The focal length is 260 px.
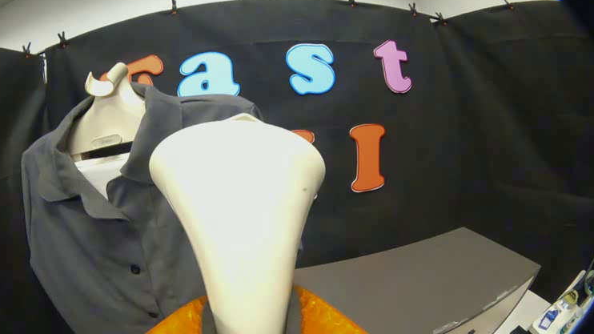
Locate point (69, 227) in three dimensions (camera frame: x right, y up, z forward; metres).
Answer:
(-0.339, -0.100, 0.275)

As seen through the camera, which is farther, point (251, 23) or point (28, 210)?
point (251, 23)

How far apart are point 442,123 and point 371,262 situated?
3.364ft

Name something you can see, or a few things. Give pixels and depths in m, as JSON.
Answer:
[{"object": "dark grey shirt", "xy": [95, 238], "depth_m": 0.287}, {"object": "pale mannequin torso", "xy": [107, 118], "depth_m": 0.309}, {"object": "grey counter", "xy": [419, 282], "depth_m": 0.472}, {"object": "cream garment steamer", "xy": [240, 222], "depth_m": 0.111}]

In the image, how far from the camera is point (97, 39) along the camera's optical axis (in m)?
0.85

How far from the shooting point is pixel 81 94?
0.86 meters

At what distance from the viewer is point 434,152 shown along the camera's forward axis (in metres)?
1.25

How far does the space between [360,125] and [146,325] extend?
1.14 m

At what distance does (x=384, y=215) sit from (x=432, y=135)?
1.757 ft

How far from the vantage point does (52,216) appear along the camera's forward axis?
0.27 metres

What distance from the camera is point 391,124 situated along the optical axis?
119.4cm

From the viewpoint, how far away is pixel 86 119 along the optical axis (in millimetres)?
302

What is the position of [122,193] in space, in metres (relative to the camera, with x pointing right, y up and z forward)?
(-0.241, -0.040, 0.307)

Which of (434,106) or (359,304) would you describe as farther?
(434,106)

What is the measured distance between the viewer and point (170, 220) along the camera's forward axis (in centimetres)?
32.3

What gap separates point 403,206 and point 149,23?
1606mm

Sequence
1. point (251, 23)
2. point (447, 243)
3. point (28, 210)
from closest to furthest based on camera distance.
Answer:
point (28, 210), point (447, 243), point (251, 23)

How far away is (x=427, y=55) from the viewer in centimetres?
118.0
